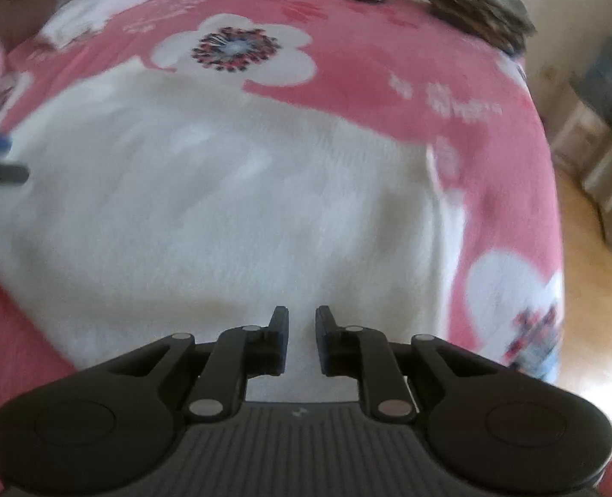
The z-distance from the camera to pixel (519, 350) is 20.9 centimetres.
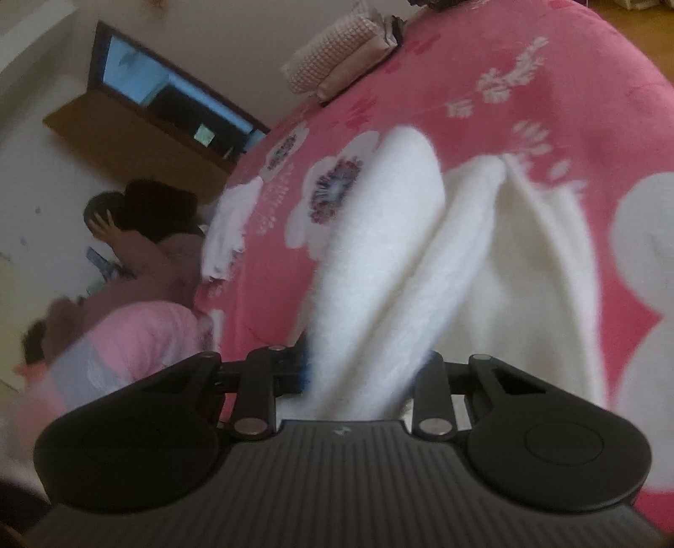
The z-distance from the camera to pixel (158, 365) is 53.7 centimetres.
